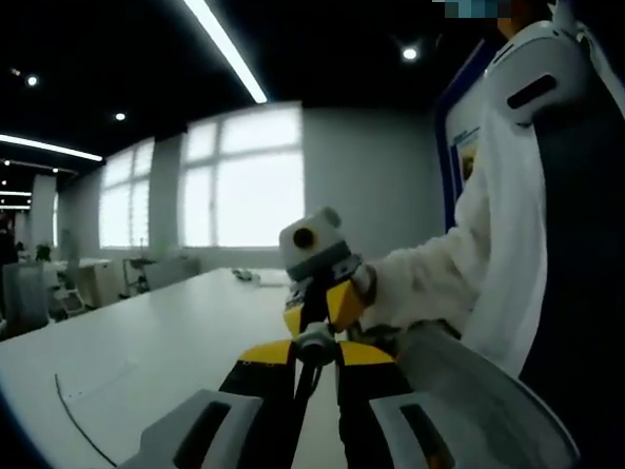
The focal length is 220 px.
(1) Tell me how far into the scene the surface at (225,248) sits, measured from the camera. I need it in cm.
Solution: Roughly 244.2cm.
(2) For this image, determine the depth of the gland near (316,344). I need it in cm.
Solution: Roughly 10.6cm.
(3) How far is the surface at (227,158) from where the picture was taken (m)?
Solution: Roughly 2.398m.
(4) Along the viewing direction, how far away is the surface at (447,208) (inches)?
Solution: Roughly 80.9in.
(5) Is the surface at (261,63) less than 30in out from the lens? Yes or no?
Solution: No.
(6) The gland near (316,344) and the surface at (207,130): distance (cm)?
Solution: Roughly 301.7cm.
